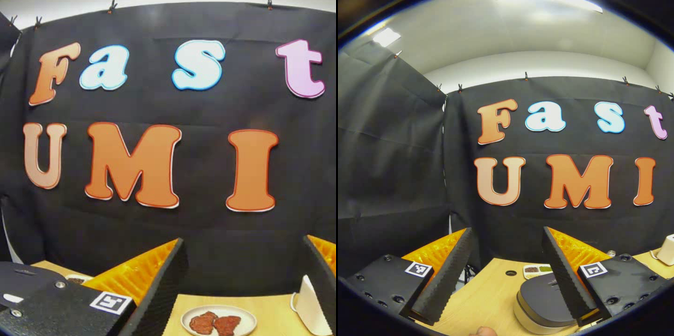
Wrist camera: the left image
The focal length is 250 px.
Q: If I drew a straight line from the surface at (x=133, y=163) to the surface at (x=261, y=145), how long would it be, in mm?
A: around 425 mm
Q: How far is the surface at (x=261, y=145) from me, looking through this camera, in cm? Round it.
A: around 71 cm
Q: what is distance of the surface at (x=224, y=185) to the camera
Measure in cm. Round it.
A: around 74 cm
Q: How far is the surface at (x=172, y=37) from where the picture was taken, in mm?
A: around 804 mm
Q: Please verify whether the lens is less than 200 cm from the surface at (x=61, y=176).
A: yes
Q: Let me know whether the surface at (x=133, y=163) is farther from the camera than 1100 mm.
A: no
